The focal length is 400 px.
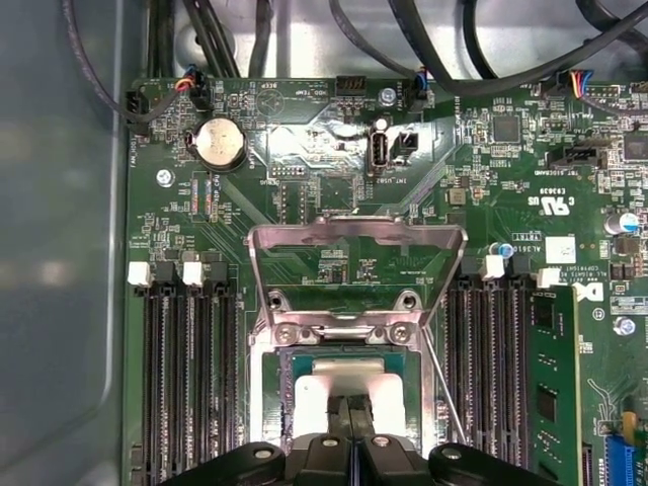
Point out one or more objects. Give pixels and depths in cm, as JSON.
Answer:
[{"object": "socket", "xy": [271, 398], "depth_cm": 16.5}]

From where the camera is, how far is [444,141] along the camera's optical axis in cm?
17.4

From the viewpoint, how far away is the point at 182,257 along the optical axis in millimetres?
168

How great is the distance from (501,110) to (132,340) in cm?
18.6

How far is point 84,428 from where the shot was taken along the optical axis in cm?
14.1

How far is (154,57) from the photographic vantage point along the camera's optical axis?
0.19 meters

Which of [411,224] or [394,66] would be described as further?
[411,224]

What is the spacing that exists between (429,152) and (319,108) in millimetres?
51

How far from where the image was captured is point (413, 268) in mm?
171

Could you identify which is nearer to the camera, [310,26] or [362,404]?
[362,404]

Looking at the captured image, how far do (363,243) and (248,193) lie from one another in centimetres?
5.3

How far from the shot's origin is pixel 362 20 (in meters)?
0.19

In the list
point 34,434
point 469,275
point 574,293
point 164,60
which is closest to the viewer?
point 34,434

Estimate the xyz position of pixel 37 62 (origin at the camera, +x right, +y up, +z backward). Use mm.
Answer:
(-85, 56, -118)

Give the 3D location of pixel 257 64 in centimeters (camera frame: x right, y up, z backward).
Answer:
(-3.1, 8.7, -18.8)

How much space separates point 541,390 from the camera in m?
0.15

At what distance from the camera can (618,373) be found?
170mm

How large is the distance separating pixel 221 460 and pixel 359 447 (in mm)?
37
